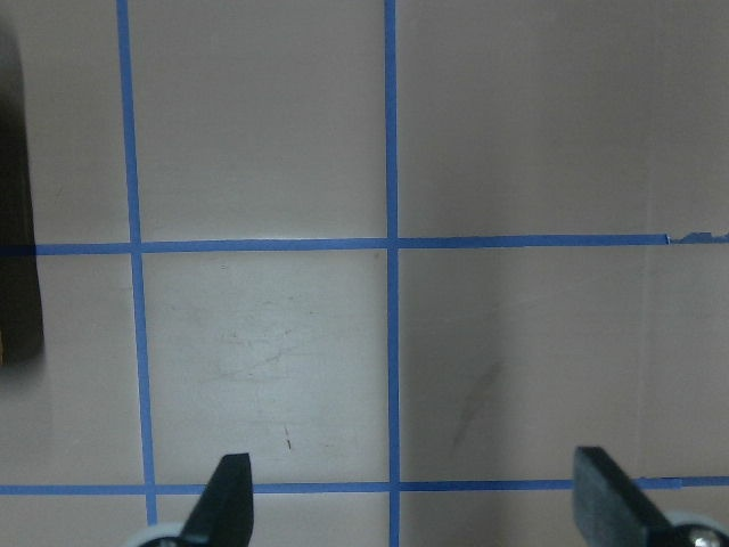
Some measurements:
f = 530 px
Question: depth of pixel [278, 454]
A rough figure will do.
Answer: 51 centimeters.

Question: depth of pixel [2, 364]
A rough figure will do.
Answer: 50 centimeters.

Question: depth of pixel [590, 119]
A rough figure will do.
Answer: 47 centimeters.

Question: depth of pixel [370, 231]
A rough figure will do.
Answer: 49 centimeters.

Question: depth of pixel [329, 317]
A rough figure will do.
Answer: 50 centimeters.

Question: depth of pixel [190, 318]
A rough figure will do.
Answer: 50 centimeters.

